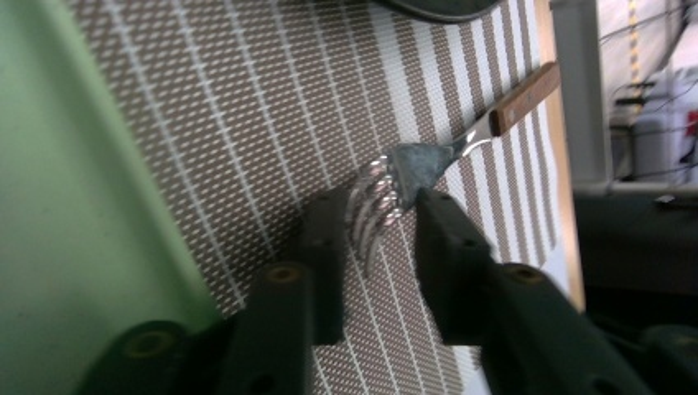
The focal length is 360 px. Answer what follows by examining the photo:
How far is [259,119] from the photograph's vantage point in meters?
0.09

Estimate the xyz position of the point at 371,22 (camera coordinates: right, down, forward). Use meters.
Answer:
(0.008, -0.058, 0.117)

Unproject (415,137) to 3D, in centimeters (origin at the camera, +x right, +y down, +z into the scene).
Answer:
(2.6, -2.3, 13.6)

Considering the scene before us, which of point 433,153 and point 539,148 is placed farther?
point 539,148

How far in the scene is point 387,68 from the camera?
124 millimetres

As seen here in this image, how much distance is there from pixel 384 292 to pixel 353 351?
0.02m

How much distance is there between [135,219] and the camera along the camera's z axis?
6.9 centimetres

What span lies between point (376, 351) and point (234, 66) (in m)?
0.10

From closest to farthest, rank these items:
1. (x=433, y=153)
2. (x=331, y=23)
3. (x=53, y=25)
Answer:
(x=53, y=25)
(x=331, y=23)
(x=433, y=153)

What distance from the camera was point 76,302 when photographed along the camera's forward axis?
0.213 feet

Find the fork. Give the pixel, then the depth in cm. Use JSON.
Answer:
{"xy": [395, 186], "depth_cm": 12.5}

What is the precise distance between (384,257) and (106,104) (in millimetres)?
93

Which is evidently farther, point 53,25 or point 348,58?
point 348,58

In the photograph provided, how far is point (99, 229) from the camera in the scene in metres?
0.07

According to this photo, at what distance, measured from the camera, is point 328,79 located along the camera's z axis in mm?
107

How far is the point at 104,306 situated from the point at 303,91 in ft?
0.23

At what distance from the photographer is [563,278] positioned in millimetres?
256

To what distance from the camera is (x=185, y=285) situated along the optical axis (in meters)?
0.07
